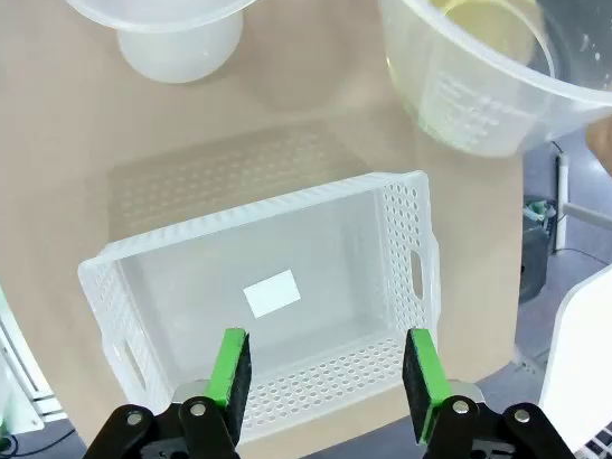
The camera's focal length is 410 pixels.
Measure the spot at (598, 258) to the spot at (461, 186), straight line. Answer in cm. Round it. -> Roughly 206 centimeters
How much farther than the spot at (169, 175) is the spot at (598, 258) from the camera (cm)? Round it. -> Roughly 152 centimeters
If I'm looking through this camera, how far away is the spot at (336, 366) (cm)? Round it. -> Roughly 42 centimeters
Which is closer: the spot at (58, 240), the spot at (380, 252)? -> The spot at (58, 240)
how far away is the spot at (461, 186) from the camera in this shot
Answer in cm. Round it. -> Roughly 43 centimeters
